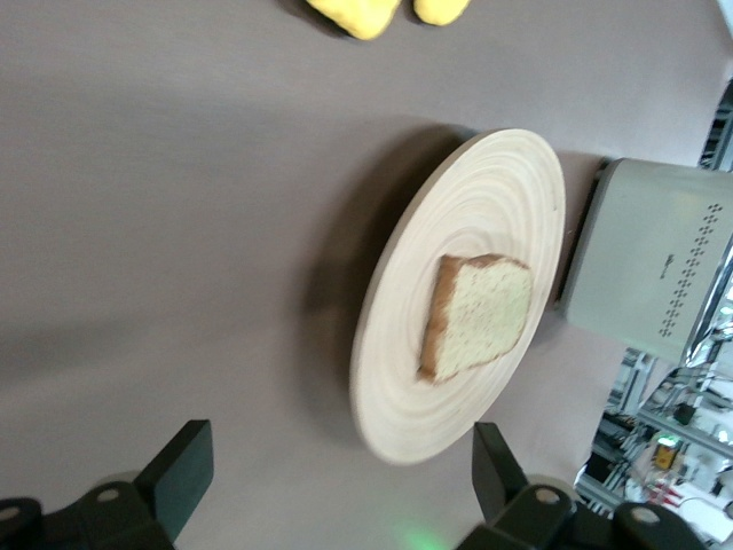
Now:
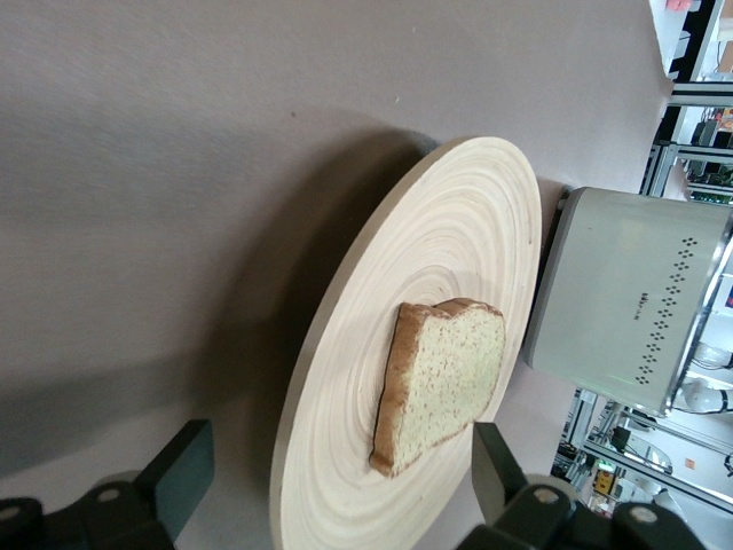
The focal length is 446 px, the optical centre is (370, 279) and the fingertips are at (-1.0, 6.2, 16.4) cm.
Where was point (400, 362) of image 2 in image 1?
[441, 299]
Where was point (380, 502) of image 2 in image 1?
[427, 405]
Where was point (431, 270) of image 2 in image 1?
[468, 230]
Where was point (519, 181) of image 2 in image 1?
[541, 160]
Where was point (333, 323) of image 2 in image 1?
[391, 266]
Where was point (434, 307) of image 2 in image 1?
[471, 259]
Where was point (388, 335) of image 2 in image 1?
[433, 278]
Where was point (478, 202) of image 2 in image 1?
[506, 177]
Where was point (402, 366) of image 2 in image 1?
[443, 301]
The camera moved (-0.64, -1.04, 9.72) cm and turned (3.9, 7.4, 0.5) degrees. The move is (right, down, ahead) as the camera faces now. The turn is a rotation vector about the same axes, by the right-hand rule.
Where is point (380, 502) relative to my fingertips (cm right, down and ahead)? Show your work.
Same point in image 1: (427, 405)
Lens distortion: small
Corrected for the turn = (427, 405) rotated by (-3.9, -7.4, -0.5) degrees = (371, 437)
Shift in y = 437 − 502 = -65 px
Pixels from centre = 437 − 279 = 158 px
Depth = (focal length × move down − pixels from centre × move ahead) / shift = (446 × (-1.04) − 158 × 9.72) / (-65) = (-463.84 − 1535.76) / (-65) = -1999.6 / (-65) = 30.8 cm
Right of the camera = (x − centre x) × depth / focal length = (380 − 370) × 30.8 / 446 = 0.7 cm
Down from the camera = (y − centre y) × depth / focal length = (502 − 279) × 30.8 / 446 = 15.4 cm
From the fingertips = (right, down, depth) − fingertips = (0.7, 15.4, 30.8) − (-1.0, 6.2, 16.4) = (1.7, 9.2, 14.4) cm
Would closing now pinch that exact spot? no
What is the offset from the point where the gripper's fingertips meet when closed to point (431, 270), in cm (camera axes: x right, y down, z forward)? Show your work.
Same point in image 1: (468, 230)
Lens distortion: small
Corrected for the turn = (468, 230) rotated by (-3.9, -7.4, -0.5) degrees = (408, 261)
Shift in x = 408 − 431 = -23 px
Pixels from centre = 408 − 370 = 38 px
Depth = (focal length × move right − pixels from centre × move ahead) / shift = (446 × (-0.64) − 38 × 9.72) / (-23) = (-285.44 − 369.36) / (-23) = -654.8 / (-23) = 28.5 cm
Right of the camera = (x − centre x) × depth / focal length = (431 − 370) × 28.5 / 446 = 3.9 cm
Down from the camera = (y − centre y) × depth / focal length = (270 − 279) × 28.5 / 446 = -0.6 cm
From the fingertips = (right, down, depth) − fingertips = (3.9, -0.6, 28.5) − (-1.0, 6.2, 16.4) = (4.9, -6.8, 12.1) cm
Would closing now pinch that exact spot? no
